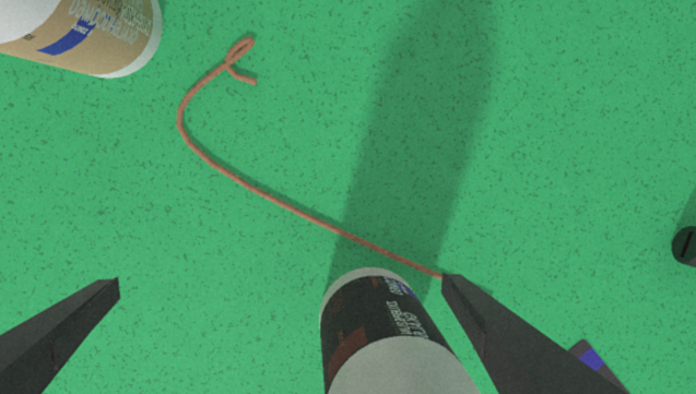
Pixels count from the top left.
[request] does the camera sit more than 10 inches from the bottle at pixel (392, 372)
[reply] no
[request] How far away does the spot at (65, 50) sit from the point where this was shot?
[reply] 172 millimetres
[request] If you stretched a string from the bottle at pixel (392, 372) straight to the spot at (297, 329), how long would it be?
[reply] 119 millimetres
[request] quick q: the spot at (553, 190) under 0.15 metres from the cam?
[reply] no
